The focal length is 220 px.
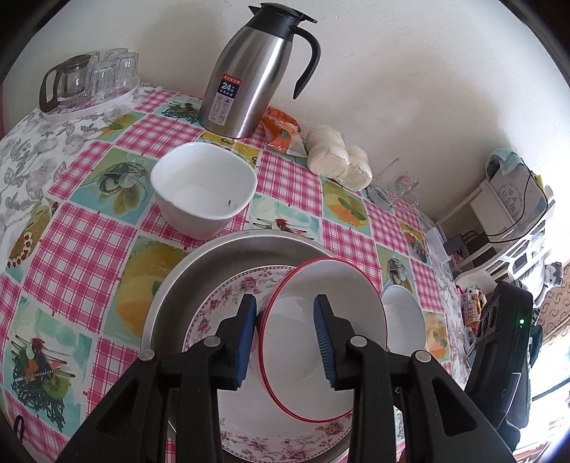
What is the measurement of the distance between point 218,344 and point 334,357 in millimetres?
44

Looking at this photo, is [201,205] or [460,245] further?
[460,245]

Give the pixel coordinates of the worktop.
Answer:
(89, 232)

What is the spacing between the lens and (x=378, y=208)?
1.607 ft

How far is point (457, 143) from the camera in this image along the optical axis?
46.2 centimetres

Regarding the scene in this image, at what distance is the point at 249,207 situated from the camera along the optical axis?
30.1cm

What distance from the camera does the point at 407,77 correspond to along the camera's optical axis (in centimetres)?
35.4

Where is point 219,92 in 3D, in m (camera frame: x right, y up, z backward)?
(-0.111, 0.262, -0.297)

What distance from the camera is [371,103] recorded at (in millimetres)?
434

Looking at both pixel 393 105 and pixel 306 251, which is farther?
pixel 393 105

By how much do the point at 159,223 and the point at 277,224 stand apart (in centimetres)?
16.1

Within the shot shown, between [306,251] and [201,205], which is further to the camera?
[201,205]

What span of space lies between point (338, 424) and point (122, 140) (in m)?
0.470

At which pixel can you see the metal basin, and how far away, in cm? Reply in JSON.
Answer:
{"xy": [200, 264], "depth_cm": 16.1}

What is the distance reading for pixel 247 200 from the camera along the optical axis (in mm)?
218

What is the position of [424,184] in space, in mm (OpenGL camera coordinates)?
(470, 203, -605)

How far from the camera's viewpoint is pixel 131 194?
22.3 centimetres

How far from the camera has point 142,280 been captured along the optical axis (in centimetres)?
18.5

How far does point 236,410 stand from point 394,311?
0.834 ft
